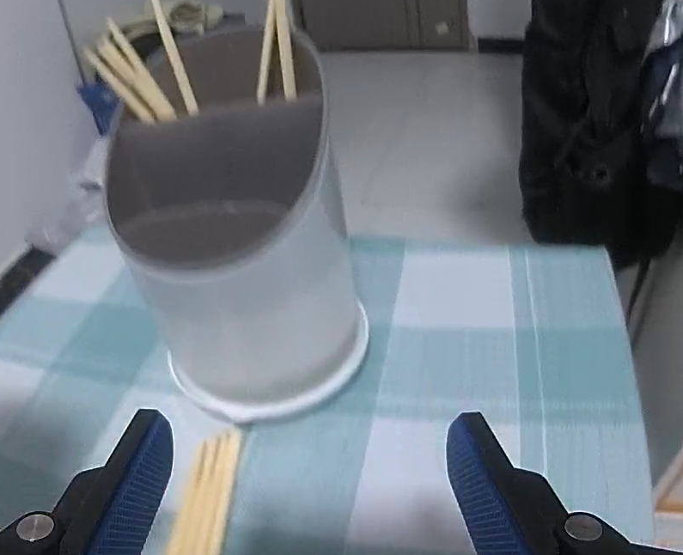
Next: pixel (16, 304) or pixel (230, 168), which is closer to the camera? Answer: Pixel (230, 168).
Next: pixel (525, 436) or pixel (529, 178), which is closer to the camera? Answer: Pixel (525, 436).
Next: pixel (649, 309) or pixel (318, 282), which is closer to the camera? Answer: Pixel (318, 282).
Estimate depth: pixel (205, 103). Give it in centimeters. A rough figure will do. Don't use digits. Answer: Twenty-six centimetres.
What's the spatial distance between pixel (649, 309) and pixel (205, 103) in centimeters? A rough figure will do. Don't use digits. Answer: Fifty-five centimetres.
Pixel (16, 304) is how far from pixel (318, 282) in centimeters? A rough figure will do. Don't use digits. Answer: Twenty-nine centimetres.
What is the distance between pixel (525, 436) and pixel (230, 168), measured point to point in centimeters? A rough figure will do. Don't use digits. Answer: Nineteen centimetres.
